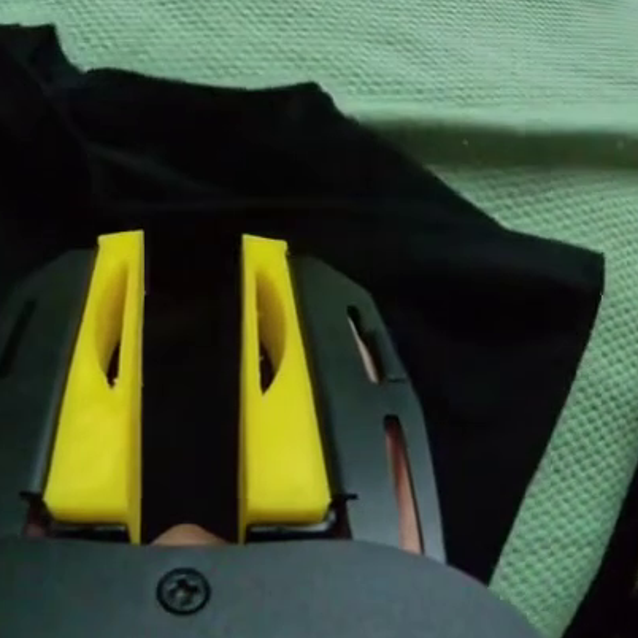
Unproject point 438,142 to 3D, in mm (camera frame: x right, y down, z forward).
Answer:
(68, -92, 226)

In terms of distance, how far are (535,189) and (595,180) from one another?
55 millimetres

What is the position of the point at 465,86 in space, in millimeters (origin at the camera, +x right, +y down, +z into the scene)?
(99, -139, 252)

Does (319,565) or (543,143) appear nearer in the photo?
(319,565)

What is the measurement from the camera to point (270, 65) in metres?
0.227

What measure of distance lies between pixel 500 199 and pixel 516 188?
0.58 inches

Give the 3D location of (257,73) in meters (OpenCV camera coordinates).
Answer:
(-0.029, -0.138, 0.224)

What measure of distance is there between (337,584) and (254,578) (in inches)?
0.42

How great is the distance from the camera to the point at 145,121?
179 mm

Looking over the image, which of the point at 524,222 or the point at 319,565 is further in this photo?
the point at 524,222

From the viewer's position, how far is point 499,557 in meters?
0.208

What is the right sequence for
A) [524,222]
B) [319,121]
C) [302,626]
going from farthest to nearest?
[524,222] → [319,121] → [302,626]

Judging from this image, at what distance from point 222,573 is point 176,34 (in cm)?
26.9

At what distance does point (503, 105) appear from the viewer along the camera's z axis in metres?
0.255

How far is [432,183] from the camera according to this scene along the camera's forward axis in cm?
21.9

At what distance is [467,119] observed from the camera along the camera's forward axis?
0.225 m

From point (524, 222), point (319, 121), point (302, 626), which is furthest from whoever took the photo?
point (524, 222)

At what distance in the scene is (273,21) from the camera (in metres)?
0.234

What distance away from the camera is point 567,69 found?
282 mm

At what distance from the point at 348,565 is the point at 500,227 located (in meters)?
0.209

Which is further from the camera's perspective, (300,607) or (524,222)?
(524,222)

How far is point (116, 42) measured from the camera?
0.205 m

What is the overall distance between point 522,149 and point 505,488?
182 mm
